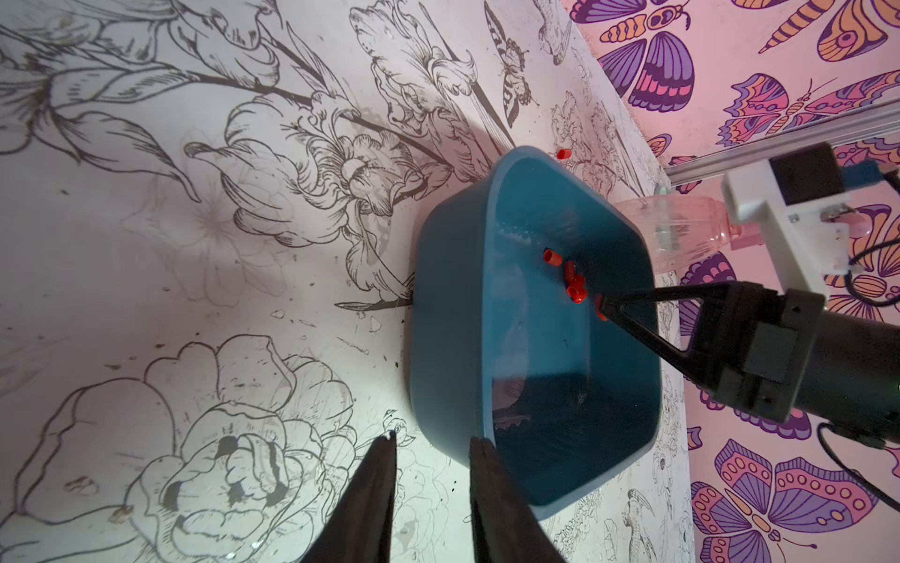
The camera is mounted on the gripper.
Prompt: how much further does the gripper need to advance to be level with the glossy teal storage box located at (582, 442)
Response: 88 mm

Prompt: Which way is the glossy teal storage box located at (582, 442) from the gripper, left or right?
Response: Right

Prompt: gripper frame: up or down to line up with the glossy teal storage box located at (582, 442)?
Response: Down

